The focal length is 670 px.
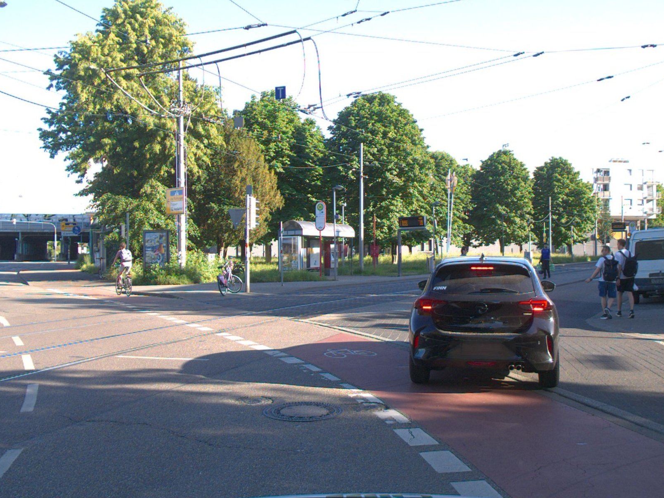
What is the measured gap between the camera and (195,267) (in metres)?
33.2

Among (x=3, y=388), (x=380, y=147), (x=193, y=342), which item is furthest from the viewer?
(x=380, y=147)

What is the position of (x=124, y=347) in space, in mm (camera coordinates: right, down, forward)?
(-3388, 1535, 11005)

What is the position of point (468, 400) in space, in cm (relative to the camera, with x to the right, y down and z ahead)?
(143, 151, 700)

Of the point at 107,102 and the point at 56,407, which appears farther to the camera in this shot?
the point at 107,102

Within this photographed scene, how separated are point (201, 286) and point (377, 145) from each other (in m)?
25.4

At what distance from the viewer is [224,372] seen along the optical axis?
8.79 metres

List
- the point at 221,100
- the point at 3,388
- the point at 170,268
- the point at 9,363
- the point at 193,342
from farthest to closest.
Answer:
the point at 221,100
the point at 170,268
the point at 193,342
the point at 9,363
the point at 3,388

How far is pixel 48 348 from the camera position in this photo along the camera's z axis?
11.1 metres

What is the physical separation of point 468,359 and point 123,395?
147 inches

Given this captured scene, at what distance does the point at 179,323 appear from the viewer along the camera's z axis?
14.6m

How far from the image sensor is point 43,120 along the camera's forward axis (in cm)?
4004

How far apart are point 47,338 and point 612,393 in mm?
9578

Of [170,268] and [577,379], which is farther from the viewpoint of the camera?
[170,268]

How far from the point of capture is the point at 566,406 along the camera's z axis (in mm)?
6815

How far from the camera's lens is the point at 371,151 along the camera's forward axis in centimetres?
4987

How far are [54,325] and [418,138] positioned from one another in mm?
41723

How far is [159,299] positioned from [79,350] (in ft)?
35.0

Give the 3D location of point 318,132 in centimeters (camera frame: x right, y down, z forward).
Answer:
(-127, -1022, 6145)

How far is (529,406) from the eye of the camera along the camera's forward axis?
688 centimetres

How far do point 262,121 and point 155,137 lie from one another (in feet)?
53.7

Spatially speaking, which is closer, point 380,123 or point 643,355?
point 643,355

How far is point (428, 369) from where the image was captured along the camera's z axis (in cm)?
732
